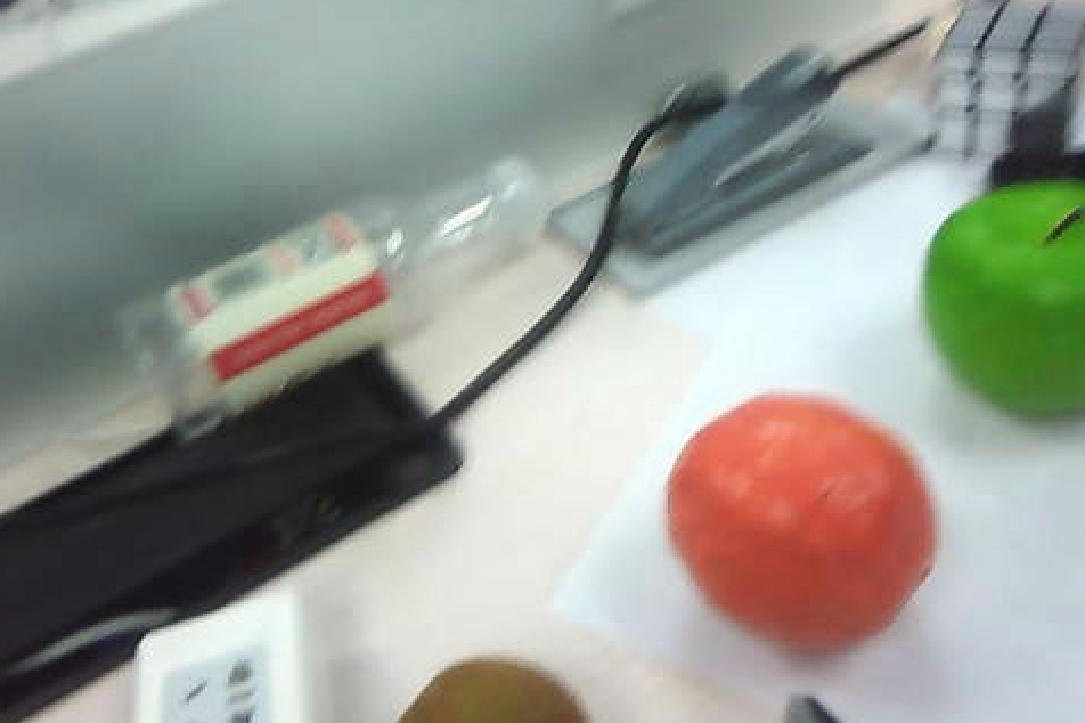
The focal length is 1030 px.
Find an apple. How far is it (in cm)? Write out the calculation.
Position in the image: (1047, 272)
Edges: (1050, 181), (1050, 413)
Size in the image = 413 − 181 = 232 px
True size ≈ 8.0 cm
Depth = focal length × true size ÷ size in the image = 1030 × 8.0 ÷ 232 = 35.5 cm
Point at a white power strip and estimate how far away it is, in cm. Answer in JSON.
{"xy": [226, 687], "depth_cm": 31.9}
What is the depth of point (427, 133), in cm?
50.8
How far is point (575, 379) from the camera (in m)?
0.444
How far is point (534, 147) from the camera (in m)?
0.541
